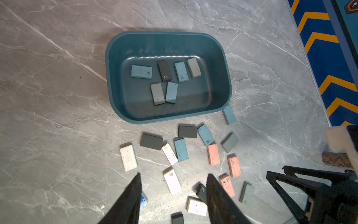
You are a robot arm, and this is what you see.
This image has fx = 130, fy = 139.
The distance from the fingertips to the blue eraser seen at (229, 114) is 274 mm.
